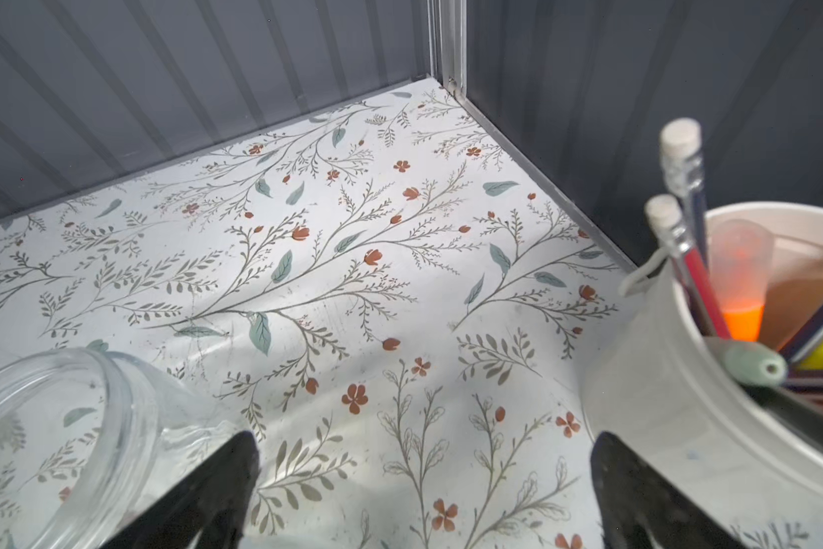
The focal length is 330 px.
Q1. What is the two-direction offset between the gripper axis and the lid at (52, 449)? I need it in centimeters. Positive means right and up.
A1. (-23.8, -10.6)

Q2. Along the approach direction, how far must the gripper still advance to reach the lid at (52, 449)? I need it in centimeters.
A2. 7.4

